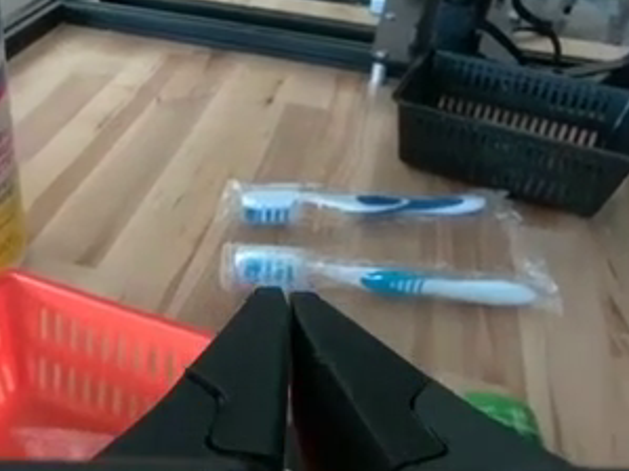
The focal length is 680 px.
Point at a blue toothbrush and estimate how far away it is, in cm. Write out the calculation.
Location: (264, 263)
Endpoints: (227, 262), (537, 291)
Apparent size = sqrt((537 - 227)^2 + (291 - 262)^2) = 311 px
Physical size: about 16.9 cm
Depth = focal length * physical size / apparent size = 680 * 16.9 / 311 = 37.0 cm
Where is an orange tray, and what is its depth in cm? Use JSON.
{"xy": [43, 358], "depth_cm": 28.3}
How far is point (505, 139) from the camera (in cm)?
42.2
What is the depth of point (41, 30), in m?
0.633
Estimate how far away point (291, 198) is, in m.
0.409
